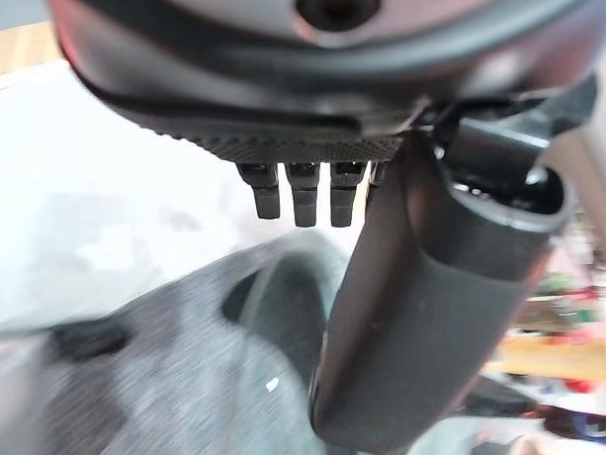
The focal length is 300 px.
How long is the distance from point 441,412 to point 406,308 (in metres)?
0.042

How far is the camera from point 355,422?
0.311 ft

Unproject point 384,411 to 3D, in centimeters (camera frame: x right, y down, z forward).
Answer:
(2.5, 5.6, 8.8)

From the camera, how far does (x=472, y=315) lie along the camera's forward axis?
0.216 ft

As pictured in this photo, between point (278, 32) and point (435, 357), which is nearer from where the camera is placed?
point (278, 32)

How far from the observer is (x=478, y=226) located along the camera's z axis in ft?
0.179

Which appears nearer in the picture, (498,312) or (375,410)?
(498,312)

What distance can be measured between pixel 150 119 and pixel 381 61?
48mm

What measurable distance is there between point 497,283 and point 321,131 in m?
0.048

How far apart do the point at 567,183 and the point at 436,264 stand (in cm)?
3.4

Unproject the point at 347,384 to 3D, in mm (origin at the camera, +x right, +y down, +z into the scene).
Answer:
(14, 49, 91)

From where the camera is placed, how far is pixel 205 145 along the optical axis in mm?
79

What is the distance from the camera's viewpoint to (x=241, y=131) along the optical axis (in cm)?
6.6

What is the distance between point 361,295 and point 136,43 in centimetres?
7.3

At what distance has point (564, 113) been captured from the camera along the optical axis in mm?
59

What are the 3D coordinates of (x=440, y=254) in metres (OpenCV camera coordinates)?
(0.028, 0.006, 0.059)

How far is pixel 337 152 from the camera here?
0.247 feet

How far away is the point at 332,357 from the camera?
99 millimetres

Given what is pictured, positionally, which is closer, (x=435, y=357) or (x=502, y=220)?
(x=502, y=220)

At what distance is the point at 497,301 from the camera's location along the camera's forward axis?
63 millimetres
